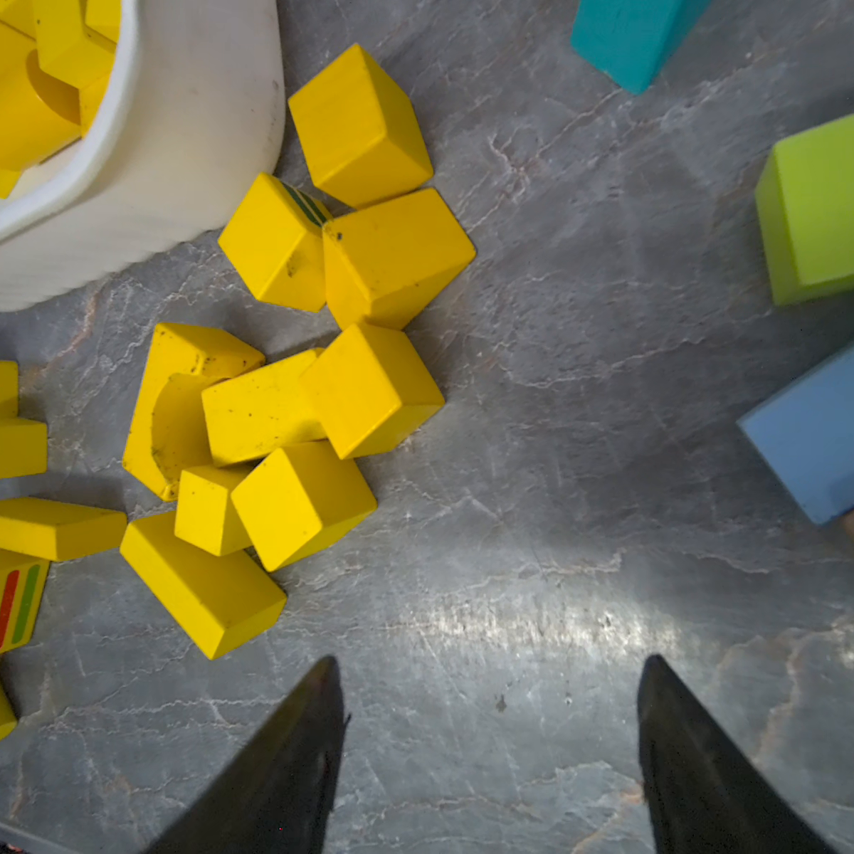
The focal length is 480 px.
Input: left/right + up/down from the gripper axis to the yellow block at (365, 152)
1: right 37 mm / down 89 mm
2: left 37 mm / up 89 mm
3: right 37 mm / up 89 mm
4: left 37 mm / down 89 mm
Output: 2
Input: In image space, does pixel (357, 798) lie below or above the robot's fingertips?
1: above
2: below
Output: 2
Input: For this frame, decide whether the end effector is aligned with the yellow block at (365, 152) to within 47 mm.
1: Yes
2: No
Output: 2
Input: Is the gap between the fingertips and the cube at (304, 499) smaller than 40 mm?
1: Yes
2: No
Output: 2
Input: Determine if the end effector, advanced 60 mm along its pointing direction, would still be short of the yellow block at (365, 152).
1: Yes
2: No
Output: 1
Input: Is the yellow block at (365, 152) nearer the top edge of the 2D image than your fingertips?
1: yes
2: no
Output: 1
